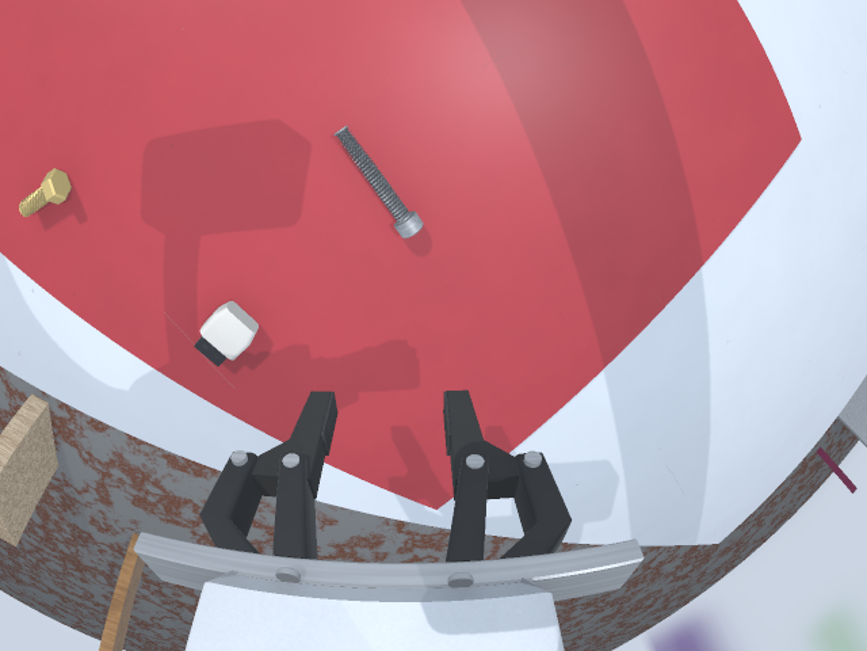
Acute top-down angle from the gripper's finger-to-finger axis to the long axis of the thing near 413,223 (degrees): 57°
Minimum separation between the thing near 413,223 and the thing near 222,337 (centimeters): 6.9 centimetres
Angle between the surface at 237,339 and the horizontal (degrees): 3°
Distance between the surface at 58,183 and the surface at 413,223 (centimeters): 14.5 centimetres
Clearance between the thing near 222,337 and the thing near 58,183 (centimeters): 8.2 centimetres
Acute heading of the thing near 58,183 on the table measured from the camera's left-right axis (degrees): 12°
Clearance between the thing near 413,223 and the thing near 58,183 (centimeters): 11.4 centimetres
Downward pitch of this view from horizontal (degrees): 59°
